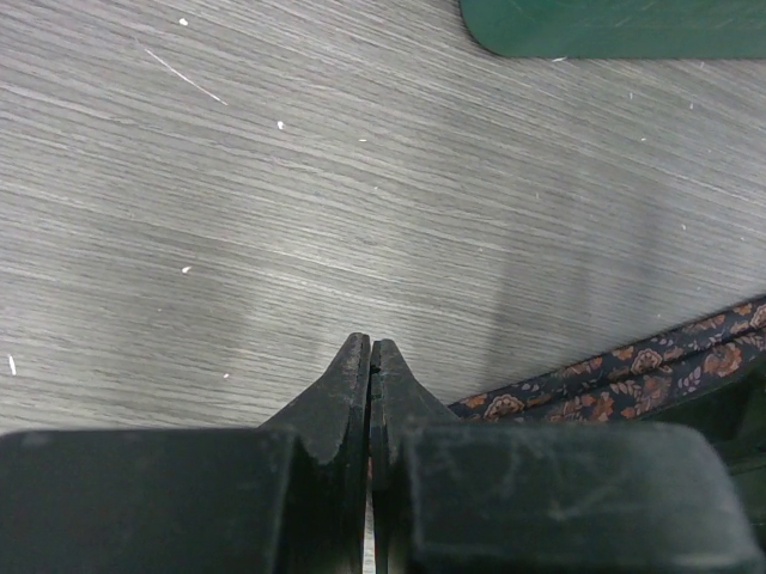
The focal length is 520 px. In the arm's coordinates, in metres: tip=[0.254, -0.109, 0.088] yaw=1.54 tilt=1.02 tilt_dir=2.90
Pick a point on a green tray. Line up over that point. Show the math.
Green tray: at (523, 29)
Going straight down, the gripper lands at: (313, 350)
Offset right in the picture: about 0.083 m
Offset up in the picture: about 0.139 m
Picture right, in the arm's axes = (cos(yaw), sin(yaw)) = (cos(1.54), sin(1.54)) = (0.031, 1.000)
Picture up, in the arm's axes = (-sin(yaw), cos(yaw)) = (-1.000, 0.031)
Move = offset right * picture right + offset up * picture up = 0.083 * (0.031, 1.000) + 0.139 * (-1.000, 0.031) = (-0.136, 0.087) m
Target = tip + move = (0.254, -0.109) + (-0.136, 0.087) = (0.118, -0.022) m
Length of the move = sqrt((-0.136)^2 + 0.087^2) = 0.161 m
Lined up before moving (within 0.02 m)? 0.161 >= 0.02, so no
